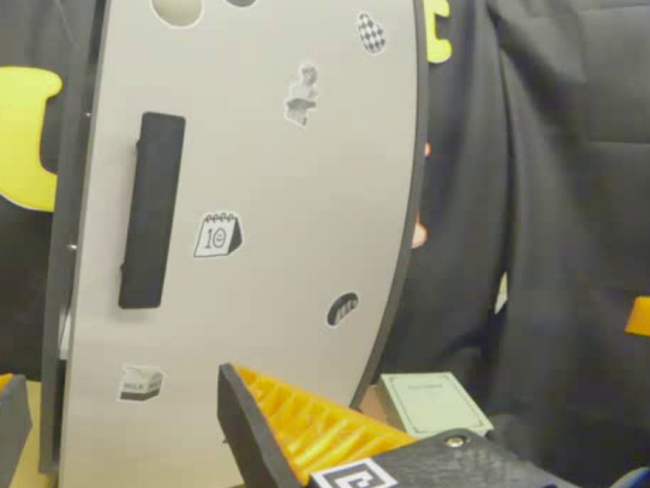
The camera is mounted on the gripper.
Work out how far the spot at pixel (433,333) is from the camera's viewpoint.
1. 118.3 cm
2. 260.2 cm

1

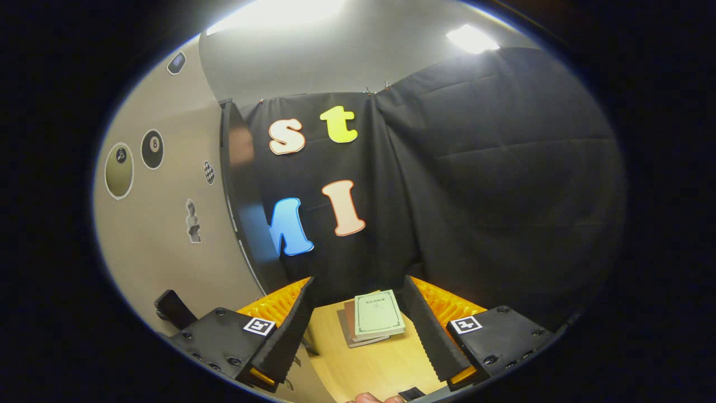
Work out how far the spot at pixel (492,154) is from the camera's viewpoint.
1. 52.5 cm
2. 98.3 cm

1

